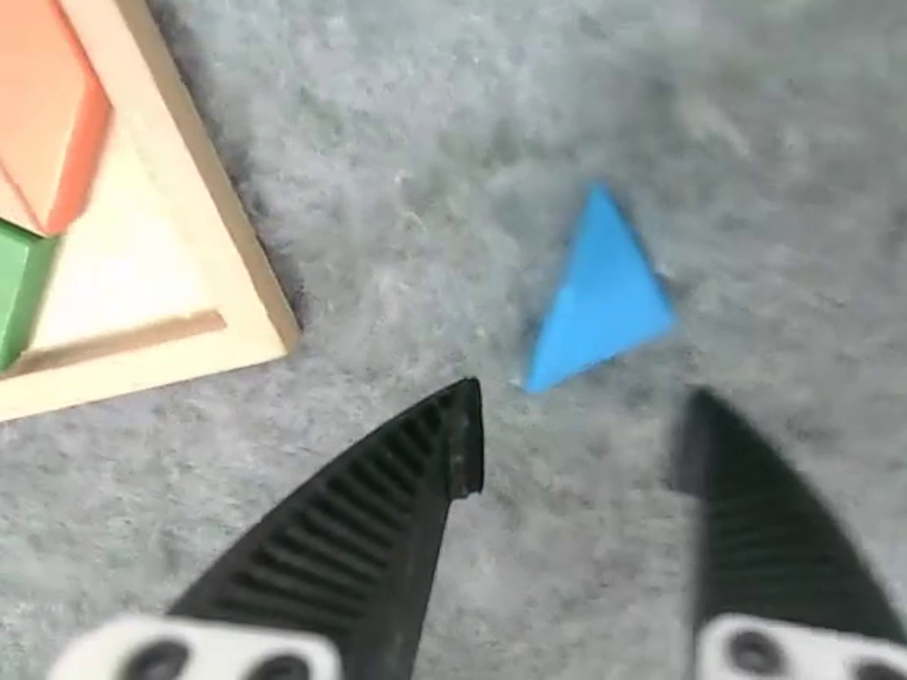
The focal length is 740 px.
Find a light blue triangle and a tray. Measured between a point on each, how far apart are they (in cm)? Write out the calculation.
Light blue triangle: at (603, 296), depth ~ 15.9 cm
Tray: at (156, 165), depth ~ 14.9 cm
Offset across the image ~ 9.5 cm
Depth offset = 15.9 - 14.9 = 1.0 cm
Distance = sqrt(offset across the image**2 + depth offset**2) = sqrt(9.5**2 + 1.0**2) = 9.6 cm
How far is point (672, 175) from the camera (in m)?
0.151
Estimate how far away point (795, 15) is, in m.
0.137
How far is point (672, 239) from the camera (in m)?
0.157
